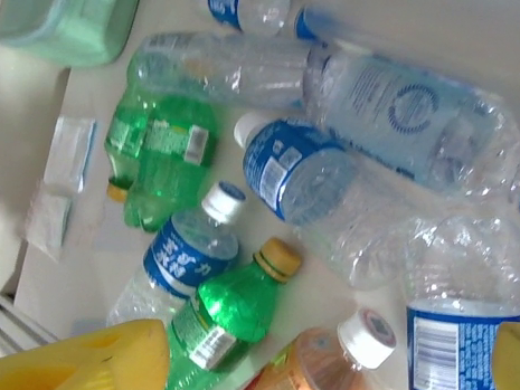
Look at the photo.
1. Suppose a toss meant for the amber bottle seen at (315,387) hit the blue-labelled bottle seen at (461,342) instead. Did it go wide to the left or right of the target, as seen by the camera?
right
2. To grab the blue-labelled bottle seen at (461,342), should the gripper move toward the left or right side of the image?
right
